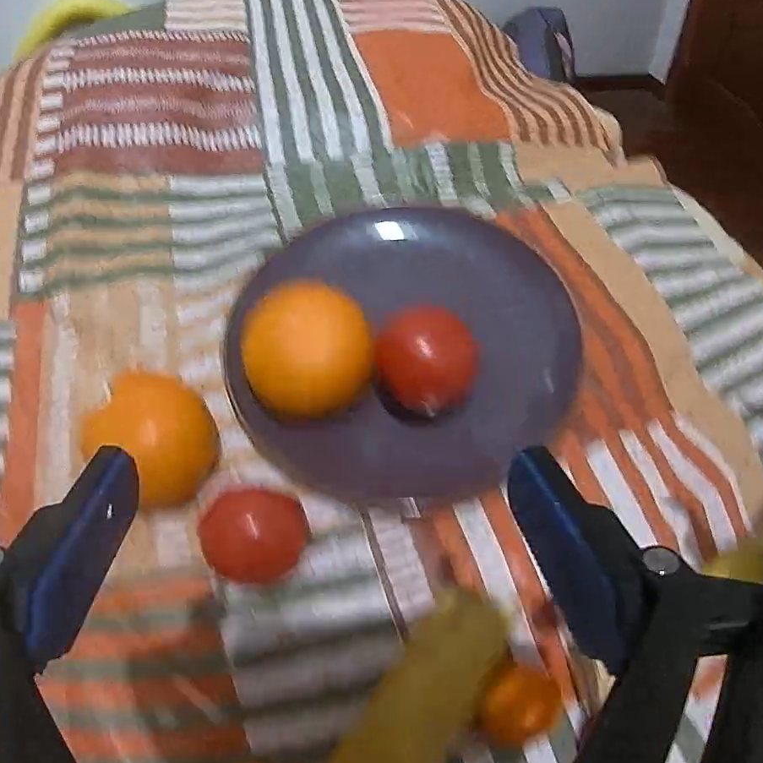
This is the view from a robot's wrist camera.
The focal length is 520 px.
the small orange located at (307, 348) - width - 0.061 m.
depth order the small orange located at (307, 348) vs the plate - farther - The plate.
